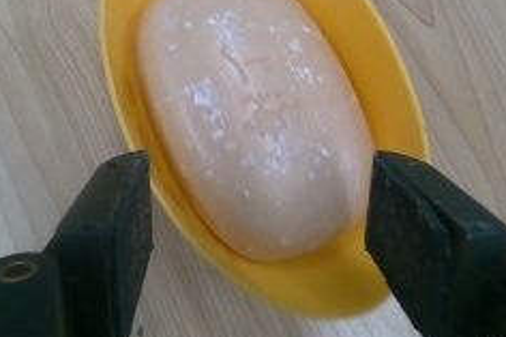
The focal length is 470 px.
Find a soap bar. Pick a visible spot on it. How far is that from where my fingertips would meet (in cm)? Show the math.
Where the fingertips would meet: at (260, 198), depth ≈ 11.2 cm
Soap bar: at (251, 101), depth ≈ 12.8 cm
Forward = object depth − fingertip depth = 12.8 − 11.2 = 1.6 cm
Right of the fingertips ≈ -0.1 cm
Down from the fingertips ≈ -2.5 cm
Total distance = √(forward² + right² + down²) = √(1.6² + (-0.1)² + (-2.5)²) = 3.0 cm
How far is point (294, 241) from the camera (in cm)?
12.7
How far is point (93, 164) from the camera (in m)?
0.177
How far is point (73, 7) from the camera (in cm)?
19.4
